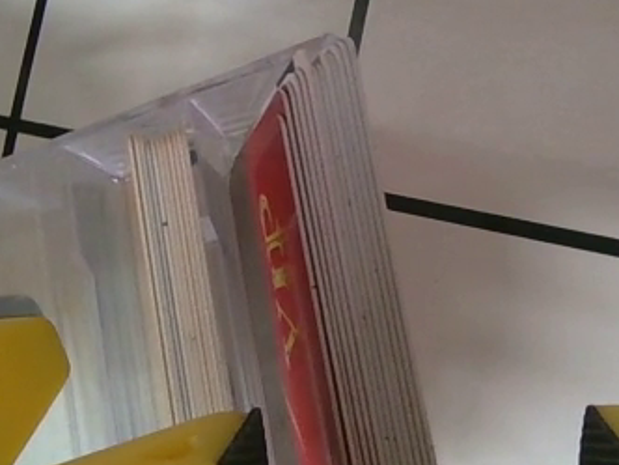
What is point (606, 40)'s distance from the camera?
0.159 m

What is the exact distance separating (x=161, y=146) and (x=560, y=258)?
0.300 ft

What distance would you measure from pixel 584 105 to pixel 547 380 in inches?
2.49

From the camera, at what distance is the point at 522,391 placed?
0.167m

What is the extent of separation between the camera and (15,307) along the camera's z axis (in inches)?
8.02

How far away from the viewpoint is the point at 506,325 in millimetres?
169

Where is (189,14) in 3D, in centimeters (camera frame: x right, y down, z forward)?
(-3.2, -6.0, 20.3)

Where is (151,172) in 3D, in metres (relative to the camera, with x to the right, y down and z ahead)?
(-0.027, -0.010, 0.131)

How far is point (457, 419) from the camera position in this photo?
173mm

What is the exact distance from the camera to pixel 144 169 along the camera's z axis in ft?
0.432

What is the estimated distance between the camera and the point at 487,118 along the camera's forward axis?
6.70 inches

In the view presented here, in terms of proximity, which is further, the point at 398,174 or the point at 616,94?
the point at 398,174

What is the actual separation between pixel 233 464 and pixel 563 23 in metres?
0.126

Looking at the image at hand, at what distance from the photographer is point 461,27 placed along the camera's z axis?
17.3cm

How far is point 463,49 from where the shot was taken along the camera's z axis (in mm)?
173

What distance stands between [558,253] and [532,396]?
0.033 meters

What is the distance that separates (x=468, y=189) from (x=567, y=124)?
0.028 m

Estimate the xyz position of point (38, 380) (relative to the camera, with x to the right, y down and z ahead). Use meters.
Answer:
(-0.057, 0.031, 0.167)

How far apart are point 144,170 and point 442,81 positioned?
78 mm
